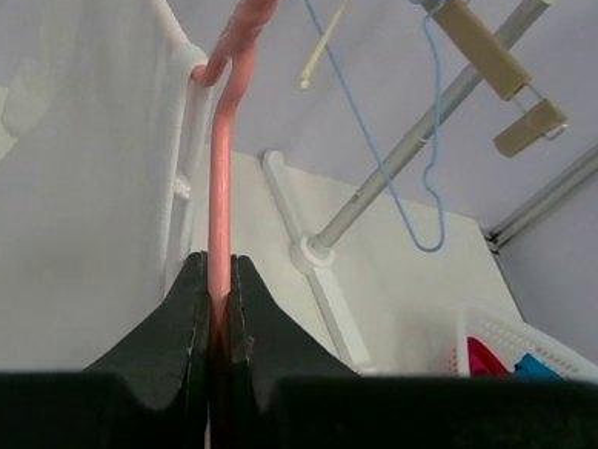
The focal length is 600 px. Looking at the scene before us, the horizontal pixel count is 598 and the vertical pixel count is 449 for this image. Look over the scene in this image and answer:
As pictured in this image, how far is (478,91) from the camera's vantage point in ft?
2.978

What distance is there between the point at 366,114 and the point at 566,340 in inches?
20.49

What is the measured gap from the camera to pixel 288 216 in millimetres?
868

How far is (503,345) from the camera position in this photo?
0.834m

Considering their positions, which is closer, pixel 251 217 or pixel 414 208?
pixel 251 217

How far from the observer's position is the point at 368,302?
0.864 metres

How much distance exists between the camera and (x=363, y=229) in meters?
0.964

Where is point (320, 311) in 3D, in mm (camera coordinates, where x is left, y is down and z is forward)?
(-26, 113, 801)

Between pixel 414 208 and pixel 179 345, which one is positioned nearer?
pixel 179 345

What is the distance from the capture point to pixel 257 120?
0.875m

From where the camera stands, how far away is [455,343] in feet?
2.484

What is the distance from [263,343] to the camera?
9.1cm

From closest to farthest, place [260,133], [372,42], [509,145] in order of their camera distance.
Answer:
[509,145], [372,42], [260,133]

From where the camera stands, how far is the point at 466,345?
75.0cm

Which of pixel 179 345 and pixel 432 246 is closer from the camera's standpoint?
pixel 179 345

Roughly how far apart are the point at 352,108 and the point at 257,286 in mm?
795

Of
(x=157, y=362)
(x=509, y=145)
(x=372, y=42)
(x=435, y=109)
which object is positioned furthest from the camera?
(x=372, y=42)

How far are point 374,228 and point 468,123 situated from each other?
218 mm

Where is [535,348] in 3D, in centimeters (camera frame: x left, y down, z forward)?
(-31.3, 16.4, 84.6)

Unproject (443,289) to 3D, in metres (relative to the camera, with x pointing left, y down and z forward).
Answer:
(-0.224, 0.101, 0.978)

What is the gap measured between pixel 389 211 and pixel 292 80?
0.316 m

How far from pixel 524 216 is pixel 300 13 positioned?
636 millimetres

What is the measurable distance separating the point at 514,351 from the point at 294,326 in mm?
809
